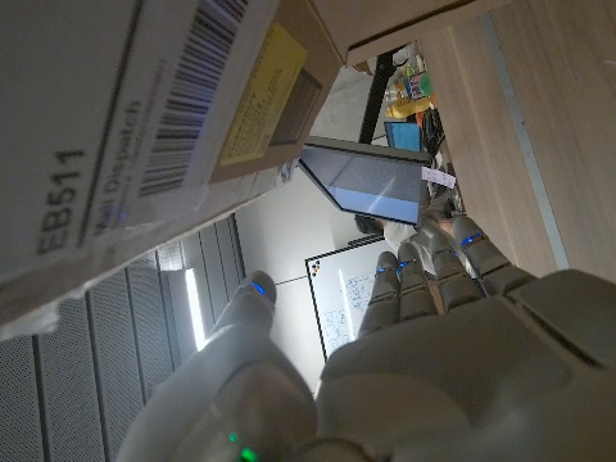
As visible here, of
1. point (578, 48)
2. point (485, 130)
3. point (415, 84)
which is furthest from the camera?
point (415, 84)

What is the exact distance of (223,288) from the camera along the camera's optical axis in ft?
7.157

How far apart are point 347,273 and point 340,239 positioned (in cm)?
31.5

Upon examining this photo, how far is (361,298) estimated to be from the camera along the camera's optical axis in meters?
1.886

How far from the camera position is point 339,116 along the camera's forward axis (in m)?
1.897

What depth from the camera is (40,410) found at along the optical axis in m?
1.150

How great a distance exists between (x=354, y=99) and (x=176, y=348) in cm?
170.3

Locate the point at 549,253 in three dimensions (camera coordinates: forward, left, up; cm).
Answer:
(21.4, -20.6, -1.7)

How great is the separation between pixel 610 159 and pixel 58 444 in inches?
65.04

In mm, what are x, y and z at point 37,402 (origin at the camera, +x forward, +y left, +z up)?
(1151, 956, -572)

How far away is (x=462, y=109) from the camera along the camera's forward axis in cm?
35.7

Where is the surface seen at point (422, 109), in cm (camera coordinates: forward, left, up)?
(119.0, -50.2, 48.0)

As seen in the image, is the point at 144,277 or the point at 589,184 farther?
the point at 144,277

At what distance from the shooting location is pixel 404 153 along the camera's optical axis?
588 mm

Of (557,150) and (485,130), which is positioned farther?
(485,130)

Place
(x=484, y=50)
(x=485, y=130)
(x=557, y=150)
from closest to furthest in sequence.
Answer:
(x=557, y=150) → (x=484, y=50) → (x=485, y=130)

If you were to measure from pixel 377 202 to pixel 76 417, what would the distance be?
4.575 feet

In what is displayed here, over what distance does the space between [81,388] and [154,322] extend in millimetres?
406

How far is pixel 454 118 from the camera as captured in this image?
39.8 cm

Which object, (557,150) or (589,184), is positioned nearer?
(589,184)

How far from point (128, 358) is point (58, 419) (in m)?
0.312

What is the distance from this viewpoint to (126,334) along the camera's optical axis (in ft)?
4.903

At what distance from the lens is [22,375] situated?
1140mm
